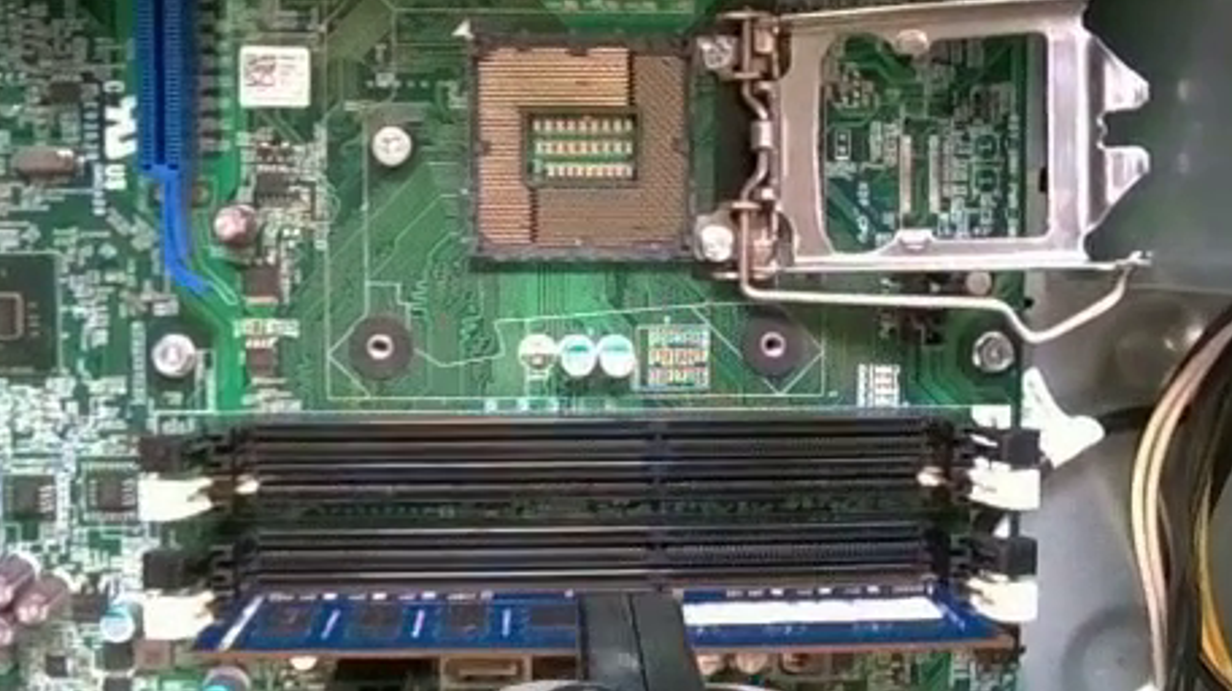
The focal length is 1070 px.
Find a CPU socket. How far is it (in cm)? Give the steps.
Pixel: (582, 149)
Edges: (580, 44), (580, 257)
Span in pixels = 257 - 44 = 213 px
Actual span: about 4.0 cm
Distance from the camera = focal length * actual span / span in pixels = 1070 * 4.0 / 213 = 20.1 cm
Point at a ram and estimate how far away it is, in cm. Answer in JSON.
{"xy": [522, 622], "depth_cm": 18.7}
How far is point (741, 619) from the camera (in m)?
0.181
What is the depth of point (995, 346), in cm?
20.6
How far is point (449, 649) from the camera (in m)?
0.179
